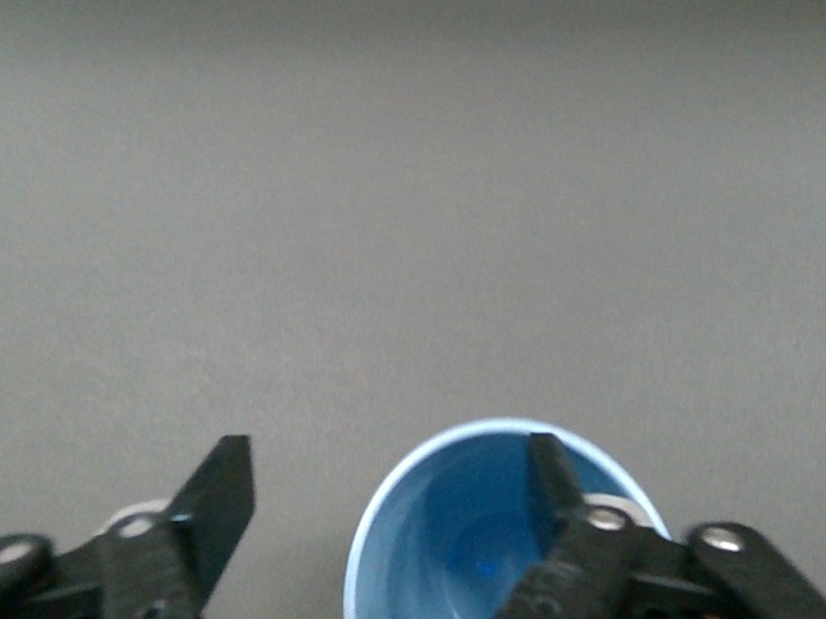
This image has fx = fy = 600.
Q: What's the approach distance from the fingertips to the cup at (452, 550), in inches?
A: 2.1 inches
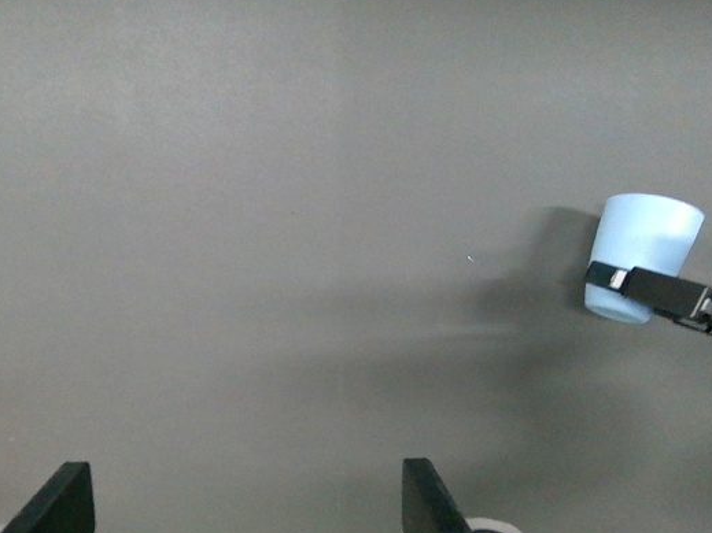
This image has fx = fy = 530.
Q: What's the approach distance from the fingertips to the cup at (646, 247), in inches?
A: 11.7 inches
